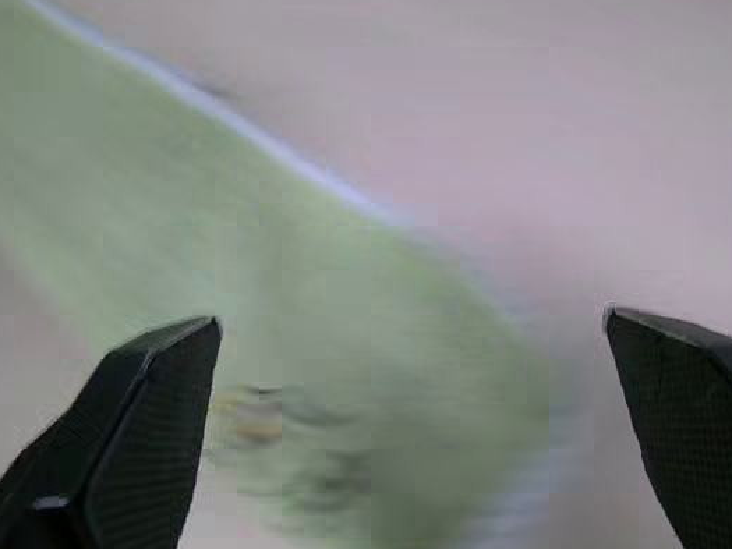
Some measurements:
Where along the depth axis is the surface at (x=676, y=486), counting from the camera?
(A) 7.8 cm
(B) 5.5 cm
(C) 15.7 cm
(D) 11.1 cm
A
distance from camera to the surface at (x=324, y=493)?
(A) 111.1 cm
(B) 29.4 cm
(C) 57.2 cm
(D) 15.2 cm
D
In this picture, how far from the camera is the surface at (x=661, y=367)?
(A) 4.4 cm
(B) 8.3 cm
B
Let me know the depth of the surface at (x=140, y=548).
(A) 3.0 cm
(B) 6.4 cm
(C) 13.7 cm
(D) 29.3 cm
B
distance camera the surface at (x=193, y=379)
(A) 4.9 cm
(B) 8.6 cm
B
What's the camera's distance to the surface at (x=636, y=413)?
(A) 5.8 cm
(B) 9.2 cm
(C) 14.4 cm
B
